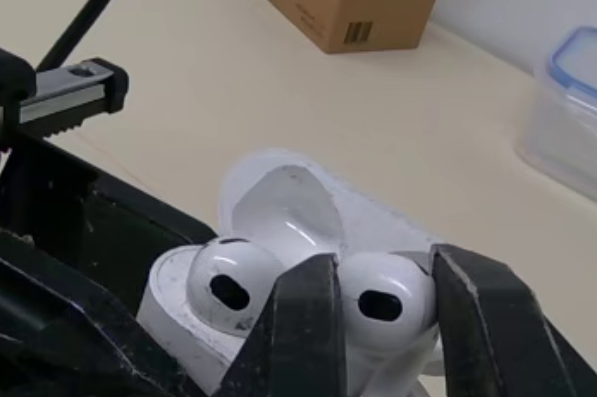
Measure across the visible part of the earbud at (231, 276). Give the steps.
Actual span ≈ 1.4 cm
Opposite edges: (206, 324), (250, 242)
Apparent span = √((250 − 206)² + (324 − 242)²) = 93 px
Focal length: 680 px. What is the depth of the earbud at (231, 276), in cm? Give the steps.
Distance = focal length × actual span ÷ apparent span = 680 × 1.4 ÷ 93 = 10.2 cm
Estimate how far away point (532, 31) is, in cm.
64.6
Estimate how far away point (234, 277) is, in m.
0.101
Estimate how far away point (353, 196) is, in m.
0.114
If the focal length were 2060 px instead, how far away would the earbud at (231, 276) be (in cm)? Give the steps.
Distance = focal length × actual span ÷ apparent span = 2060 × 1.4 ÷ 93 = 31.0 cm
